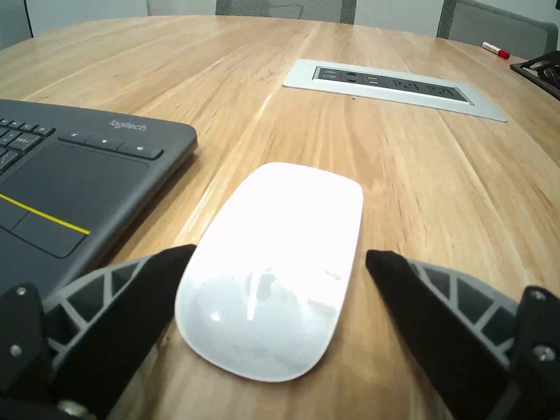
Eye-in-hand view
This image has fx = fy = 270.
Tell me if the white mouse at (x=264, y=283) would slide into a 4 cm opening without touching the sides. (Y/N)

N

